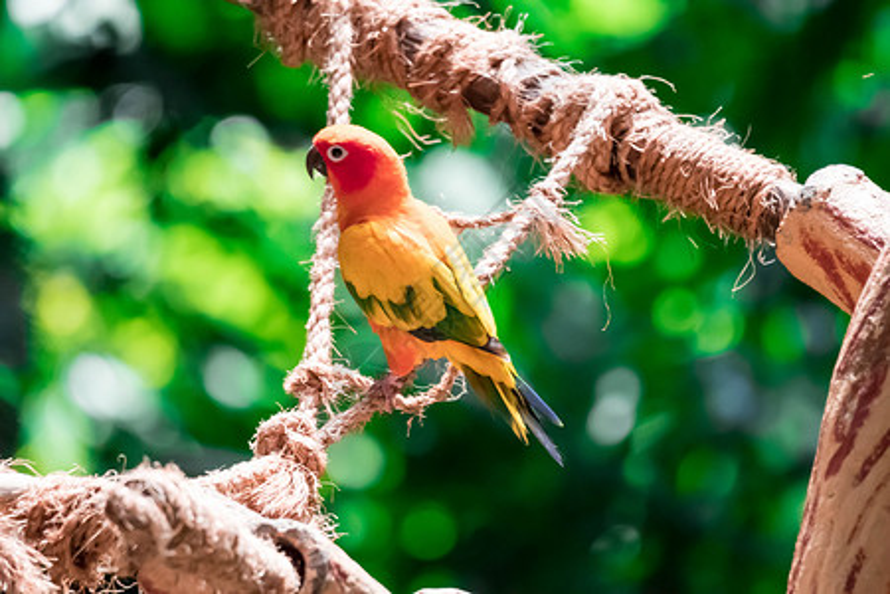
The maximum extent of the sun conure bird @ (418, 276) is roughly 273 mm.
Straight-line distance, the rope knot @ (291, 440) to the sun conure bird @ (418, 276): 136 mm.
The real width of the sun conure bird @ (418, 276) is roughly 77 mm.
